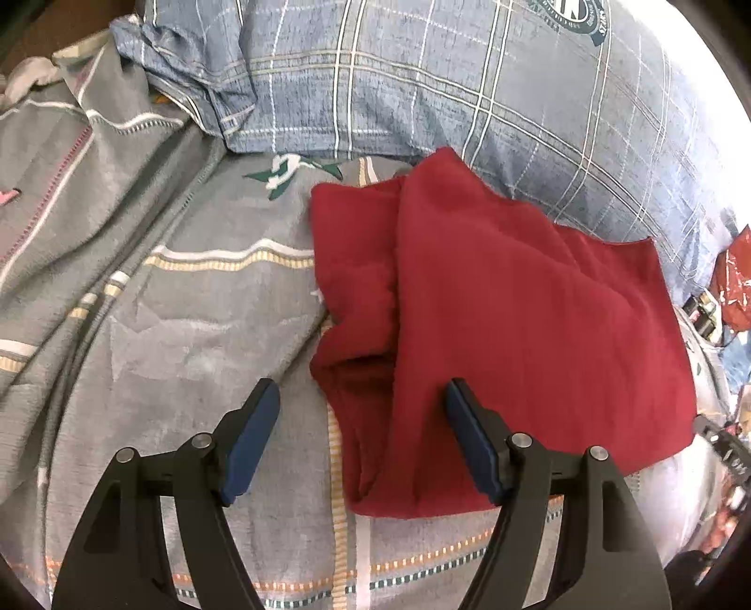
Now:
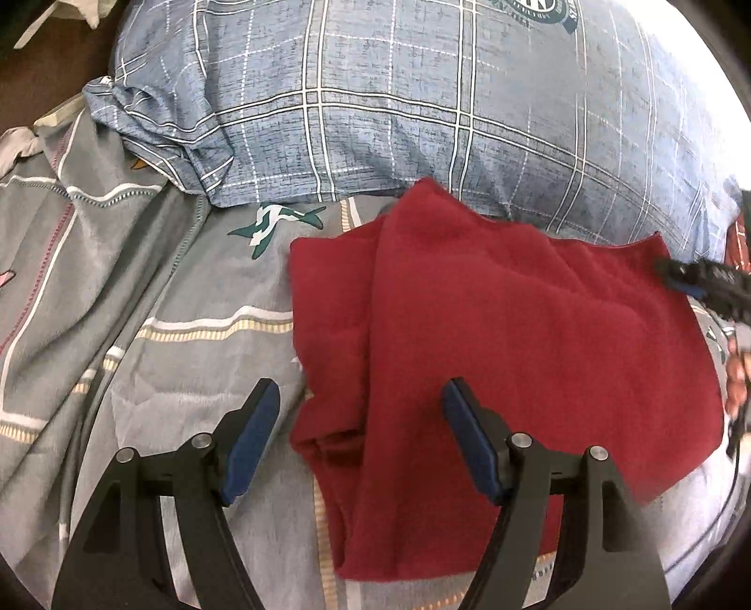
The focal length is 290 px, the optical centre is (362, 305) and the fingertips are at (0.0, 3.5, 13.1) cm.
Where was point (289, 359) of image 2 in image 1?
[307, 293]
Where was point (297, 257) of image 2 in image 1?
[319, 200]
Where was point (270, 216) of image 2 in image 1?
[288, 163]
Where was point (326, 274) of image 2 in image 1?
[348, 218]
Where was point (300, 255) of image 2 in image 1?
[322, 198]
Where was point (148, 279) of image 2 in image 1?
[158, 211]
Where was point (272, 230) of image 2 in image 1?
[291, 176]
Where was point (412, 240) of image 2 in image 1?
[432, 200]
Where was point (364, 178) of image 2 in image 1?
[381, 141]
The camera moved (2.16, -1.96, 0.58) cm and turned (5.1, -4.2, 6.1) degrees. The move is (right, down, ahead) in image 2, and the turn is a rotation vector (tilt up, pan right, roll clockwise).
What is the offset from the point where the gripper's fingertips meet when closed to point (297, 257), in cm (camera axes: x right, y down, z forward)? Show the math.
Same point in image 1: (319, 200)
Lens distortion: small
With the camera's turn undone = (319, 200) rotated by (-5.1, 4.2, -6.1) degrees = (332, 233)
Disparity in x = 332 − 297 = 35 px
Pixels from centre = 332 − 362 = -30 px
Depth = (focal length × move right − pixels from centre × move ahead) / disparity = (290 × 2.16 − (-30) × 0.58) / 35 = (626.4 − (-17.4)) / 35 = 643.8 / 35 = 18.4 cm
Right of the camera = (x − centre x) × depth / focal length = (297 − 362) × 18.4 / 290 = -4.1 cm
Down from the camera = (y − centre y) × depth / focal length = (257 − 305) × 18.4 / 290 = -3.0 cm
Offset = (right, down, depth) − fingertips = (-4.1, -3.0, 18.4) − (0.0, 3.5, 13.1) = (-4.1, -6.5, 5.3) cm
Between the fingers? no
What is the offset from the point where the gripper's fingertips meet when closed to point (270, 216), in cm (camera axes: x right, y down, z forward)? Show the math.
Same point in image 1: (288, 163)
Lens distortion: too large to triangulate
Depth by eye ≈ 24.3 cm
Right of the camera ≈ -8.2 cm
Down from the camera ≈ -8.0 cm
Offset = (right, down, depth) − fingertips = (-8.2, -8.0, 24.3) − (0.0, 3.5, 13.1) = (-8.2, -11.5, 11.2) cm
Between the fingers? no
